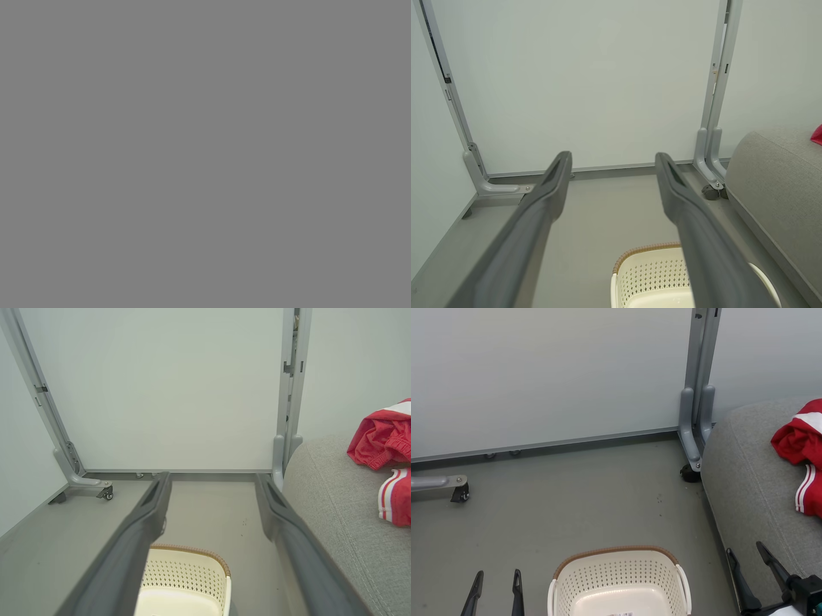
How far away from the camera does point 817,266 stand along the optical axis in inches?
16.90

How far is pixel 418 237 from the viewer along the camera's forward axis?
20.08 inches

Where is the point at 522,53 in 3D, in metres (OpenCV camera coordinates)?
(-0.321, -0.345, 0.694)

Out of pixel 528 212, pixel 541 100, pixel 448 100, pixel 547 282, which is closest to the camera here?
pixel 528 212

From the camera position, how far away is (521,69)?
717mm

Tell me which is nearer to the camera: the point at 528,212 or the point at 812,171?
the point at 528,212

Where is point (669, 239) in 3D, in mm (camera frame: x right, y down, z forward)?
(174, 278, 699)

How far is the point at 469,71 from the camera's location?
69.6 centimetres

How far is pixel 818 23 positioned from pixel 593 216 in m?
1.119

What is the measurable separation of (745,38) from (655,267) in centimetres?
83.5

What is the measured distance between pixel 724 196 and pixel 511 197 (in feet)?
2.754

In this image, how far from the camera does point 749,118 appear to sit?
0.922 metres

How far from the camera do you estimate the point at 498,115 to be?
78.1 cm

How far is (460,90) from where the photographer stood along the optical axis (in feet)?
2.363

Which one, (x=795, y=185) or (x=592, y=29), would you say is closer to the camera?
(x=795, y=185)

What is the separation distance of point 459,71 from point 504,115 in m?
0.207

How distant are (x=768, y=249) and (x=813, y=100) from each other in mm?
742

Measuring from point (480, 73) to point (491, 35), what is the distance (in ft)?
0.437

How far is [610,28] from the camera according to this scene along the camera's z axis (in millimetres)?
696

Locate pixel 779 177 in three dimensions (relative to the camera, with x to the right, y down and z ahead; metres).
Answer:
(0.403, 0.059, 0.529)

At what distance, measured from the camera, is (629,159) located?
37.42 inches

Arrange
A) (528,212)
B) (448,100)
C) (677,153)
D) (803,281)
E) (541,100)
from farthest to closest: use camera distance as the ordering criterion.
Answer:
(677,153) → (541,100) → (448,100) → (803,281) → (528,212)
